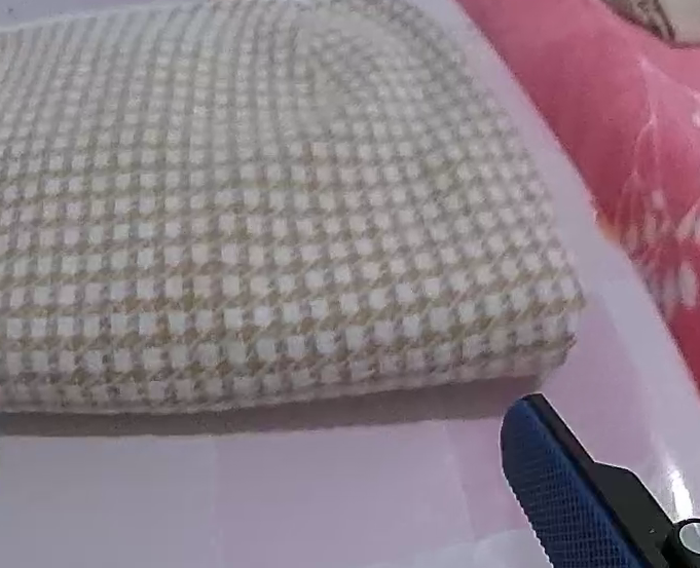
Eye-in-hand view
1. The spot at [164, 243] is how far from the camera (centimetres)?
25.5
2. Do you think the spot at [414, 558] or the spot at [127, 40] is closer to the camera?
spot at [414, 558]
3. the spot at [498, 70] or the spot at [188, 118] nearer to camera
spot at [188, 118]
